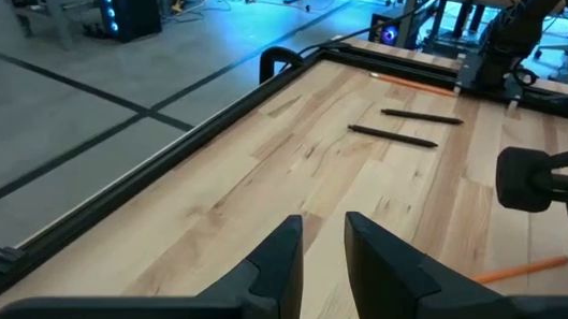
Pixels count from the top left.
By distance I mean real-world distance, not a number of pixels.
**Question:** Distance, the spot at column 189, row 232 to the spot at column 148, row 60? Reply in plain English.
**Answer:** A straight line from the spot at column 189, row 232 to the spot at column 148, row 60 would be 2888 mm long.

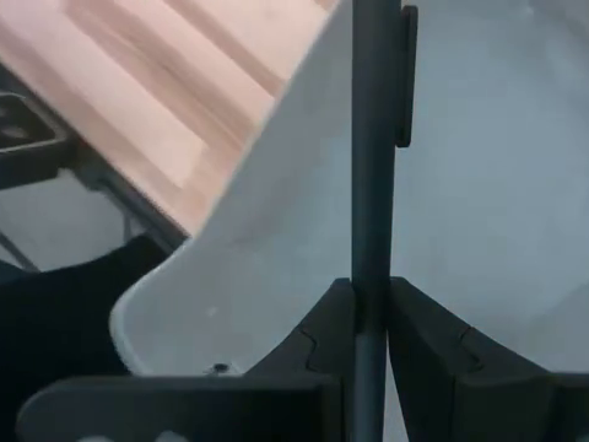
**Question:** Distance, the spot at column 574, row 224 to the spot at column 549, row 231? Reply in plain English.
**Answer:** A straight line from the spot at column 574, row 224 to the spot at column 549, row 231 would be 9 mm long.

